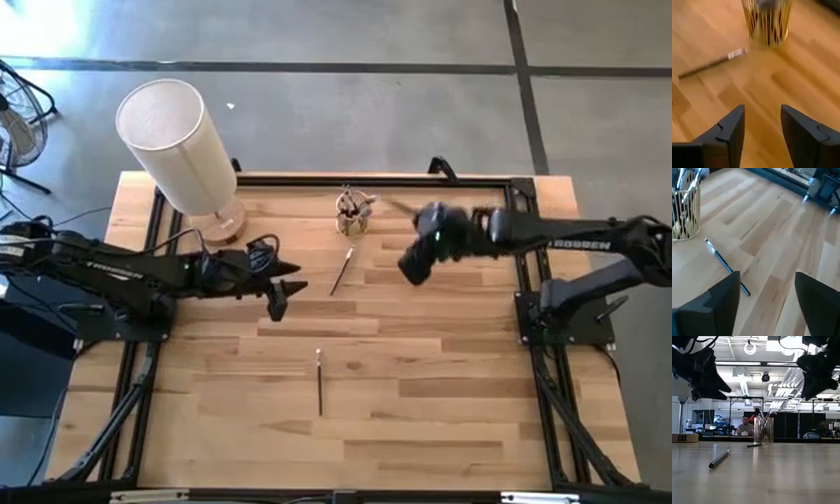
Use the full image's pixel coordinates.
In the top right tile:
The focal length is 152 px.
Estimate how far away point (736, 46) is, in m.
0.296
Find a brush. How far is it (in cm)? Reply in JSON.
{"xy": [713, 63], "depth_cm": 29.1}
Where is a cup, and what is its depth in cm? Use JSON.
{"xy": [767, 21], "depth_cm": 23.3}
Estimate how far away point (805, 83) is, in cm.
26.3
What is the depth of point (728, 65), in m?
0.287
